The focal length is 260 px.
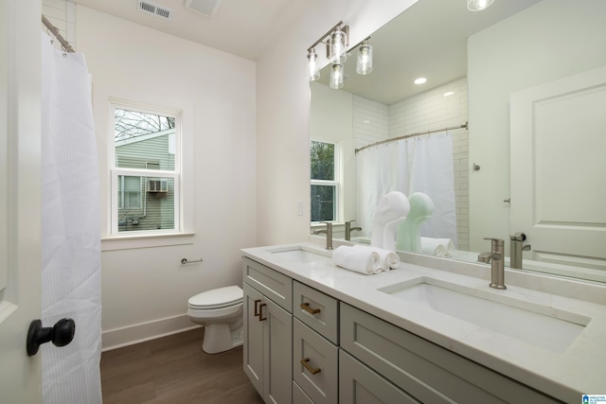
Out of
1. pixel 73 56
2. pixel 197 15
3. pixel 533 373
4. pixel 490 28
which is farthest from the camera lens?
pixel 197 15

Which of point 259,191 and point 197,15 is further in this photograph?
point 259,191

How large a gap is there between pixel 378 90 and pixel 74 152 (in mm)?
1537

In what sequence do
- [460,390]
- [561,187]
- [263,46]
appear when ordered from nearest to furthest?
[460,390] < [561,187] < [263,46]

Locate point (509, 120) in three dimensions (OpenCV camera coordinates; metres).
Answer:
(0.76, -0.30, 0.95)

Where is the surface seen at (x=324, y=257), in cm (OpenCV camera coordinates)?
(13, 34, 157)

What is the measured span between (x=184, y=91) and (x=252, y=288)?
6.31 feet

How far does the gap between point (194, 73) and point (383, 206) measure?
220cm

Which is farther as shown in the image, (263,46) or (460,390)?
(263,46)

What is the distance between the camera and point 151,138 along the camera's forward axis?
235cm

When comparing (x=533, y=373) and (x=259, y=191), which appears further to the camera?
(x=259, y=191)

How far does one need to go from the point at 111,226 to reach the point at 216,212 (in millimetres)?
841

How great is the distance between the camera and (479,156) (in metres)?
1.04

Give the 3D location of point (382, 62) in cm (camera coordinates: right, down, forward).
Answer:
(43, -76, 140)

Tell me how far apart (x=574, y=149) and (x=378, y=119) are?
2.67 ft

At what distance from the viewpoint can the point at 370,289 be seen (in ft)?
2.91

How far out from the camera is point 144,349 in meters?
2.05

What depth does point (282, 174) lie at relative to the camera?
2285 mm

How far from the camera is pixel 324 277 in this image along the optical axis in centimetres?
103

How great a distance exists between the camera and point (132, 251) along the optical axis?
2.14 meters

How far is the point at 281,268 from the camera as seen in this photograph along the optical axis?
119 centimetres

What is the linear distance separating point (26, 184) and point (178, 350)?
1995mm

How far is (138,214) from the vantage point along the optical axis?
2273 millimetres
